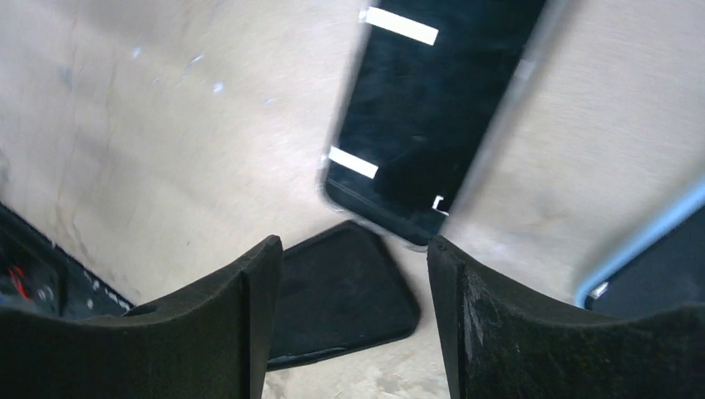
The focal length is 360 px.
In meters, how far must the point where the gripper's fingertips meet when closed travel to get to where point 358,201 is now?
0.046

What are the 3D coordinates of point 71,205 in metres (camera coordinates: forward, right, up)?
(0.326, -0.263, 0.000)

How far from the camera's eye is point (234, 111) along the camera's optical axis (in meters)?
0.219

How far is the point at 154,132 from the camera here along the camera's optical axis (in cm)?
25.3

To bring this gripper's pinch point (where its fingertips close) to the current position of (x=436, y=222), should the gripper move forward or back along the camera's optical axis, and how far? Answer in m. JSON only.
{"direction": "forward", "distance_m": 0.028}

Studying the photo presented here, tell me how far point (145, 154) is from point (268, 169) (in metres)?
0.110

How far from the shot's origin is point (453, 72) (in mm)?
154

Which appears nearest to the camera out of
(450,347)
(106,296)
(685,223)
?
(450,347)

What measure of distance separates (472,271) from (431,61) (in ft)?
0.322

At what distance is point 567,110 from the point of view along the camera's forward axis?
150mm

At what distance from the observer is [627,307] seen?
0.505ft

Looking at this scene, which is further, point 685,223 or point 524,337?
point 685,223

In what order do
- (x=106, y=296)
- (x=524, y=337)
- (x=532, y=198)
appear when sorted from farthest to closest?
(x=106, y=296) → (x=532, y=198) → (x=524, y=337)

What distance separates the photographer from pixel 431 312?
0.678 ft

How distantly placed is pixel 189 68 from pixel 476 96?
175 mm

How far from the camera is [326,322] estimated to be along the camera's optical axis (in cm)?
23.7

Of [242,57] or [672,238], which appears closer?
[672,238]

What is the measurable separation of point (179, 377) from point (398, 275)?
0.498 feet

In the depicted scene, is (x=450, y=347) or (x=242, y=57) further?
(x=242, y=57)

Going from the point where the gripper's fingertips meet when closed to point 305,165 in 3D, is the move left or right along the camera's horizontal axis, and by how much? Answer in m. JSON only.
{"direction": "left", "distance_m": 0.030}

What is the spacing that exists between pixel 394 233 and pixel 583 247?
0.289ft

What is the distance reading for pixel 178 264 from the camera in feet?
0.943

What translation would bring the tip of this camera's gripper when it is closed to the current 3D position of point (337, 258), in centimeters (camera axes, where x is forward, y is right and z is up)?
(6.8, -1.2, -1.7)

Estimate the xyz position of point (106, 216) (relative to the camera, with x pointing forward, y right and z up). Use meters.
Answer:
(0.307, -0.217, -0.009)

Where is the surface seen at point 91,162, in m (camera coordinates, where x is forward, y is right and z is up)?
(0.293, -0.219, 0.035)

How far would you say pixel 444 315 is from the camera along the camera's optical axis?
12.0cm
